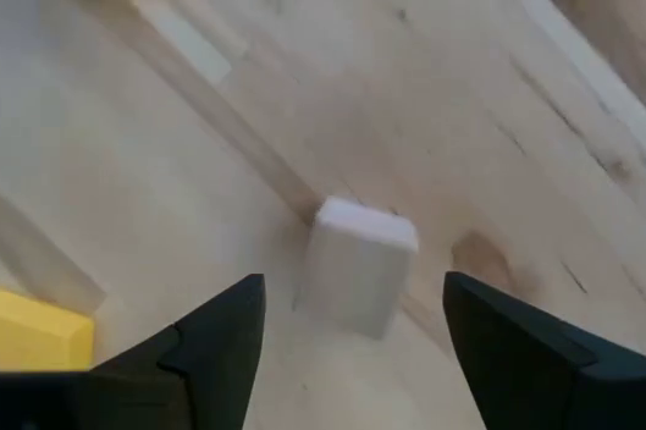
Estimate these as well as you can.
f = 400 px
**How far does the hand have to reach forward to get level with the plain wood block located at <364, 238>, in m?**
~0.011 m

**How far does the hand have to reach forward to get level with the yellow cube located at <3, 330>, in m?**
~0.036 m

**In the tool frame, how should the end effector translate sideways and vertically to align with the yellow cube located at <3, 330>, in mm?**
138 mm to the left, 40 mm down

